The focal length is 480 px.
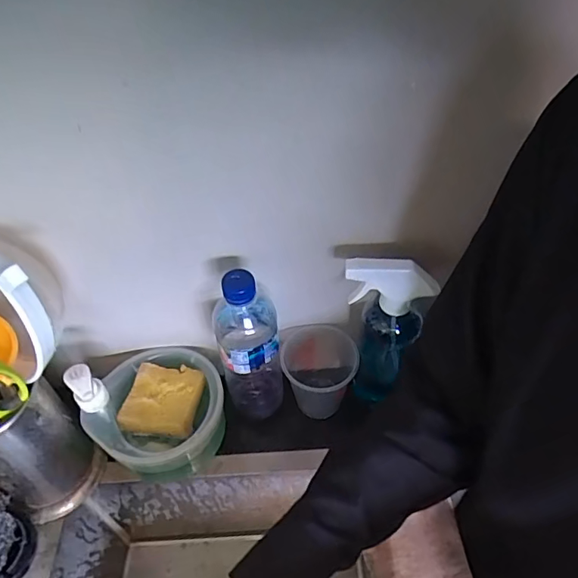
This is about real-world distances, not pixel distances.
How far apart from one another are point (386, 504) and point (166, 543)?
0.42 meters

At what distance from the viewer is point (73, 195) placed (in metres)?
0.45

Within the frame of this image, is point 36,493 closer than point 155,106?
No

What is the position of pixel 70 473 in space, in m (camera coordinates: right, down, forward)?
(-0.238, 0.201, 0.523)

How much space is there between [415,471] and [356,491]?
54 millimetres

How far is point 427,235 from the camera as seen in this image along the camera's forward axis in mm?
447

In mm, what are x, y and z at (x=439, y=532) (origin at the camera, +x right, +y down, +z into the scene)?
(158, 257, 504)

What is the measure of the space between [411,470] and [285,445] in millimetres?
202

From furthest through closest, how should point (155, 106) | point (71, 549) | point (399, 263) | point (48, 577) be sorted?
point (71, 549), point (48, 577), point (399, 263), point (155, 106)

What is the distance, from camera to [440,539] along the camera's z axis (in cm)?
50.1

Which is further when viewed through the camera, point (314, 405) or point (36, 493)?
point (314, 405)

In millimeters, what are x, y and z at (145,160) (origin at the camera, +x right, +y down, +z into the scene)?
(-123, -111, 413)

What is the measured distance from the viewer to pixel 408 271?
1.450 feet

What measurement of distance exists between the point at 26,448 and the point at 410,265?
1.311ft

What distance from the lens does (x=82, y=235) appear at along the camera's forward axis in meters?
0.49

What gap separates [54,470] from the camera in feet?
1.63

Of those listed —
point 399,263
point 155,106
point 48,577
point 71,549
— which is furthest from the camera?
point 71,549

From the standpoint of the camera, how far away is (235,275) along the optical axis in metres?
0.45

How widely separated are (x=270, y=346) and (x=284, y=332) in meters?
0.09

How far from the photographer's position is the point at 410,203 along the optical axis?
0.42m

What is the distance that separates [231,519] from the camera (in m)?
0.66

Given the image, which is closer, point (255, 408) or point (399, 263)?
point (399, 263)

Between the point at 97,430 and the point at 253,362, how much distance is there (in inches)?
7.11
